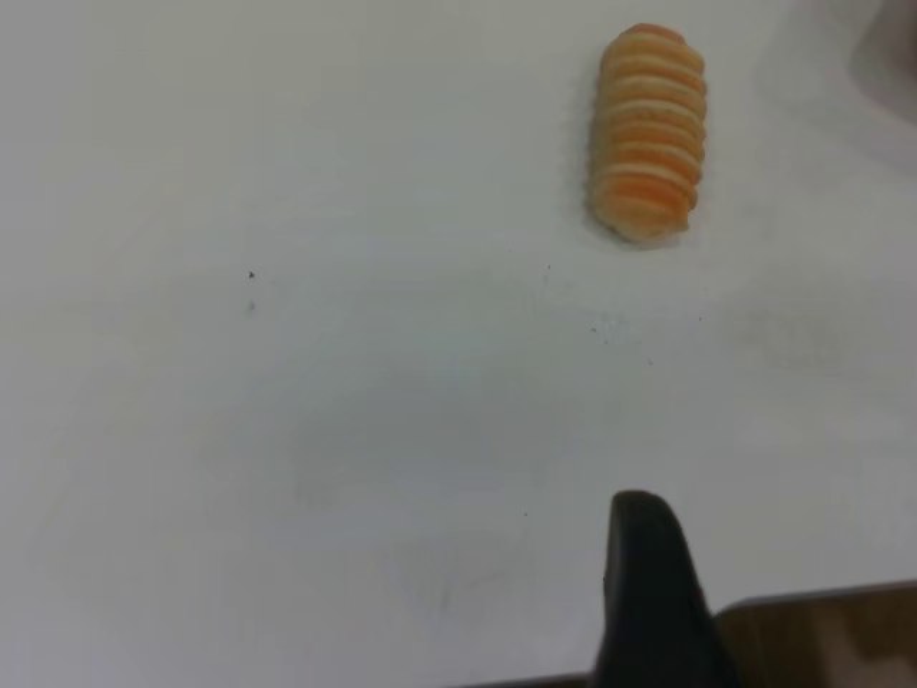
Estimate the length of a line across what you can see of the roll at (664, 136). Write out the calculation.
Physical size ≈ 6.7 cm
Opposite edges: (590, 127), (705, 142)
Size in pixels = √((705 - 590)² + (142 - 127)²) = 116 px
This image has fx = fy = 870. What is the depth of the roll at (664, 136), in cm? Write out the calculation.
Depth = focal length · physical size / size in pixels = 870 · 6.7 / 116 = 50.2 cm
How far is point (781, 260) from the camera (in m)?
0.512
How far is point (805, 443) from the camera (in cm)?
46.2
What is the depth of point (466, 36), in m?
0.582
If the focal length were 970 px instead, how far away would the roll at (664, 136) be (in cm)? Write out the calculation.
Depth = focal length · physical size / size in pixels = 970 · 6.7 / 116 = 56.0 cm
